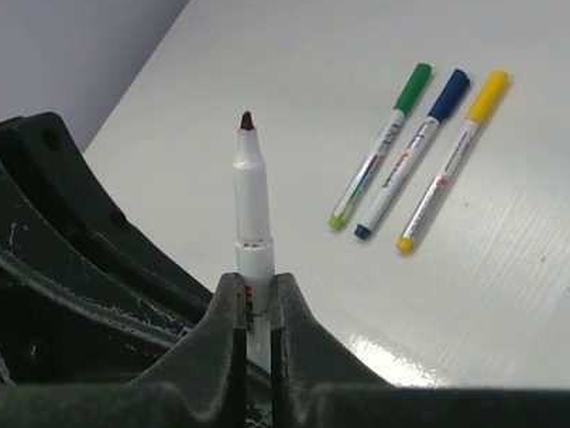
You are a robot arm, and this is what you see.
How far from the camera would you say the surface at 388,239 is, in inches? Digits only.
14.9
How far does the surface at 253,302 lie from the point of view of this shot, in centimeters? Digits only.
12.5
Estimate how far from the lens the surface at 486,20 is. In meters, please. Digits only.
0.423
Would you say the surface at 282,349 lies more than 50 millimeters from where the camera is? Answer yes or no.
Yes
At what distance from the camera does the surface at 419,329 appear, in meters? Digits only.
0.338
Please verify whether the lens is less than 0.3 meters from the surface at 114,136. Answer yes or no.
No
